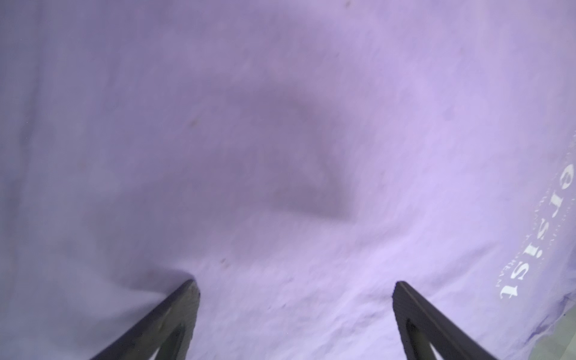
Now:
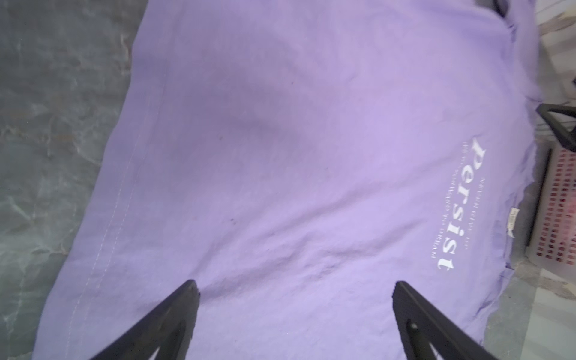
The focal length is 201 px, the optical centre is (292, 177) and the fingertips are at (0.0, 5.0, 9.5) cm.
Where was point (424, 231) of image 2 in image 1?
[495, 256]
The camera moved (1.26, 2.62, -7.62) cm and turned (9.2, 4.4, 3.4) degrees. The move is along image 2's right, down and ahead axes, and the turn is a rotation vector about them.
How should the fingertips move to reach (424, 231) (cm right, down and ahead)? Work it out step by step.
Same point in image 1: (495, 256)
Lens distortion: small
Without the rotation = (495, 256) rotated by (-9.2, -4.4, -3.4) degrees = (484, 276)
Shift in x = 484 - 424 = 60 px
Pixels from centre = 484 - 292 = 192 px
Depth = (focal length * move right - pixels from centre * move ahead) / shift = (201 * 1.26 - 192 * (-7.62)) / 60 = (253.26 - (-1463.04)) / 60 = 1716.3 / 60 = 28.6 cm
Right of the camera ≈ 18.8 cm
Down from the camera ≈ 7.1 cm
Offset = (right, down, depth) - fingertips = (18.8, 7.1, 28.6) - (0.0, 5.0, 9.5) = (18.8, 2.1, 19.1) cm
Is that point where the fingertips would close? no
